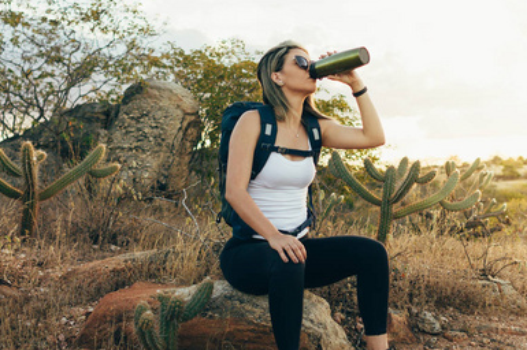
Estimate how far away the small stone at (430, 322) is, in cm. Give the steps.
Edge pixels: (415, 323), (440, 323)
True size ≈ 19.4 cm
Apparent size = 440 − 415 = 25 px
Focal length ≈ 490 px
Depth = focal length × true size ÷ apparent size = 490 × 19.4 ÷ 25 = 380.2 cm
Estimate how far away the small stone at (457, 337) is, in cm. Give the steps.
Edge pixels: (443, 335), (468, 337)
True size ≈ 19.3 cm
Apparent size = √((468 − 443)² + (337 − 335)²) = 25 px
Depth = focal length × true size ÷ apparent size = 490 × 19.3 ÷ 25 = 378.3 cm
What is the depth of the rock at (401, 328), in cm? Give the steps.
Edge pixels: (397, 310), (397, 343)
True size ≈ 25.0 cm
Apparent size = 343 − 310 = 33 px
Depth = focal length × true size ÷ apparent size = 490 × 25.0 ÷ 33 = 371.2 cm
